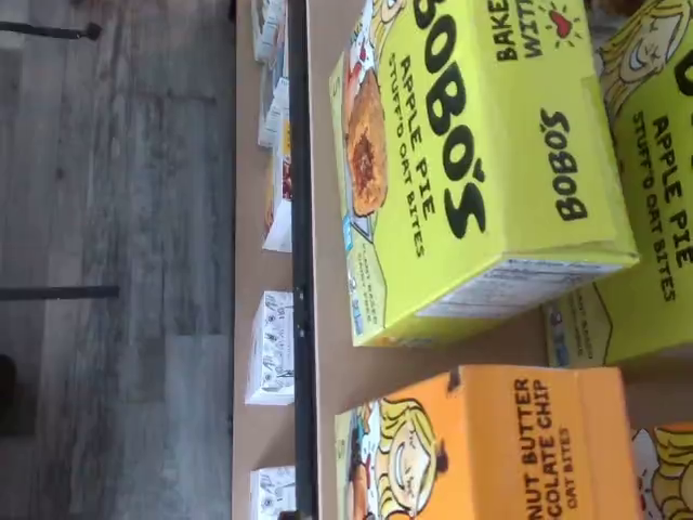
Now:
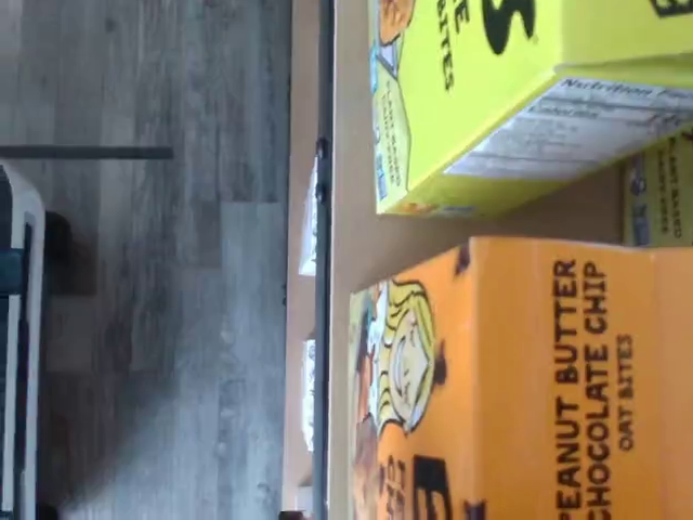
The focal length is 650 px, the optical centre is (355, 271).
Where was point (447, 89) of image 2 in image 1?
[419, 256]
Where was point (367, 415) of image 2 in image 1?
[367, 514]
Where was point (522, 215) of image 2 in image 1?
[469, 343]
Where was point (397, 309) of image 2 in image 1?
[393, 421]
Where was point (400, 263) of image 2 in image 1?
[374, 387]
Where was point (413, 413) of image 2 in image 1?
[417, 500]
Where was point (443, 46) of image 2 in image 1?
[414, 226]
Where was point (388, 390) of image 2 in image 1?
[389, 488]
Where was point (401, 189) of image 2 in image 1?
[377, 326]
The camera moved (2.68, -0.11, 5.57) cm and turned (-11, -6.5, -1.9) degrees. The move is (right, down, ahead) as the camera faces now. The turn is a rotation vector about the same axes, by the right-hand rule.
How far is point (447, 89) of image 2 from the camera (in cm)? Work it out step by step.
Same point in image 1: (419, 256)
Lens distortion: small
Without the rotation = (419, 256) rotated by (11, 6.5, 1.9) degrees = (500, 131)
Parallax in x = 500 - 447 = 53 px
Pixels from centre = 500 - 355 = 145 px
Depth = (focal length * move right - pixels from centre * move ahead) / parallax = (650 * 2.68 - 145 * 5.57) / 53 = (1742 - 807.65) / 53 = 934.35 / 53 = 17.6 cm
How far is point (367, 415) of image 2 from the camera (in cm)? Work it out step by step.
Same point in image 1: (367, 514)
Lens distortion: small
Without the rotation = (367, 514) rotated by (11, 6.5, 1.9) degrees = (433, 382)
Parallax in x = 433 - 367 = 66 px
Pixels from centre = 433 - 355 = 78 px
Depth = (focal length * move right - pixels from centre * move ahead) / parallax = (650 * 2.68 - 78 * 5.57) / 66 = (1742 - 434.46) / 66 = 1307.54 / 66 = 19.8 cm
